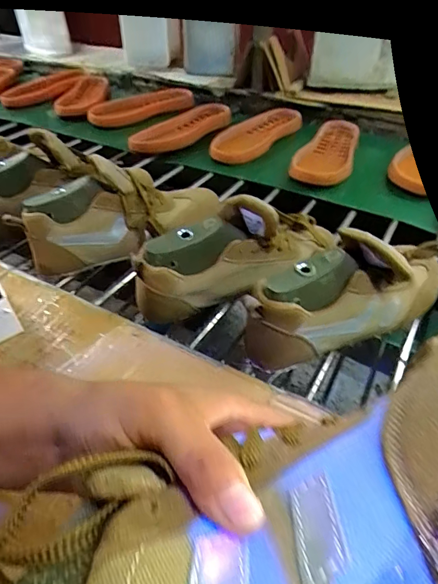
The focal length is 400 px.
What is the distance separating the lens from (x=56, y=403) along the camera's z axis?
0.198 meters

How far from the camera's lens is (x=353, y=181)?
82.2 cm

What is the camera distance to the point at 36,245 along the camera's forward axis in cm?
53.9

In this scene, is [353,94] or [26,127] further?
[353,94]

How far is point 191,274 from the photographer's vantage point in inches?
18.12

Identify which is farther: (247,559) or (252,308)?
(252,308)

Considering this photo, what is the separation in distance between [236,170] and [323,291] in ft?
1.641

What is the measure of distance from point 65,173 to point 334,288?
432 mm

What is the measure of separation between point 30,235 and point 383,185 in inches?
25.16

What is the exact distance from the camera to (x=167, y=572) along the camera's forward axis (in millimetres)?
132

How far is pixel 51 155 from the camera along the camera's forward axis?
2.024 feet

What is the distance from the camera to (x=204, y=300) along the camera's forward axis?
1.585 feet

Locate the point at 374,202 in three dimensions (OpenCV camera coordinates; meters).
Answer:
(0.277, -0.160, 0.719)

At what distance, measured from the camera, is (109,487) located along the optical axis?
155 mm

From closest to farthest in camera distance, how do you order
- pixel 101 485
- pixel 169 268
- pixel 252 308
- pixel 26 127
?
pixel 101 485, pixel 252 308, pixel 169 268, pixel 26 127

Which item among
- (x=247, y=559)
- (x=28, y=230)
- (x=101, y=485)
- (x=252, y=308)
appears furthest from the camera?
(x=28, y=230)

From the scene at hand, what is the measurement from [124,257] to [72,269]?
0.072 metres

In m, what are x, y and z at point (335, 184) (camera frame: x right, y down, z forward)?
(0.220, -0.204, 0.764)

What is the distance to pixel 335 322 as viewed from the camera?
1.356 ft

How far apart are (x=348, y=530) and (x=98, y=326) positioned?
363mm

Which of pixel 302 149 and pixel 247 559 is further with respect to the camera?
pixel 302 149

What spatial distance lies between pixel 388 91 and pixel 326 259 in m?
0.823

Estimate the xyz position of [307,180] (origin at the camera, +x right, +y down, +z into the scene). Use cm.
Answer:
(16.5, -20.9, 75.8)
